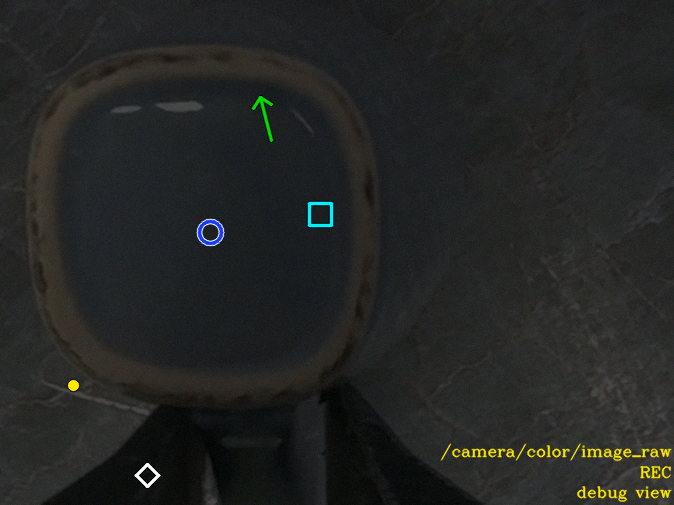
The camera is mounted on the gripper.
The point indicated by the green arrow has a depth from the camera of 10.3 centimetres.
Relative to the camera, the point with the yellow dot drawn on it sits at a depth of 19.8 centimetres.
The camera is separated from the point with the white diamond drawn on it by 9.8 centimetres.
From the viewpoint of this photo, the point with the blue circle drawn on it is 10.5 centimetres away.
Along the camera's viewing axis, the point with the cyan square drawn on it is 10.5 centimetres out.
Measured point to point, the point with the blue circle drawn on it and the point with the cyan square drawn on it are 1.4 centimetres apart.
